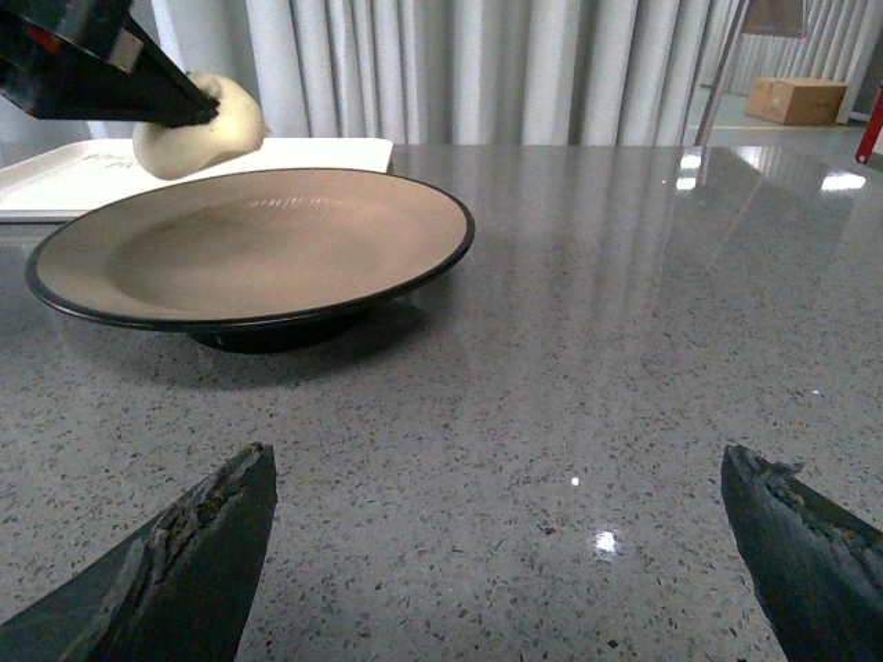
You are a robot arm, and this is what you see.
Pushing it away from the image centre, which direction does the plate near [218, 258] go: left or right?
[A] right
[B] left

B

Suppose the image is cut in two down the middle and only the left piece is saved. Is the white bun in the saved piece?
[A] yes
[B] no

A

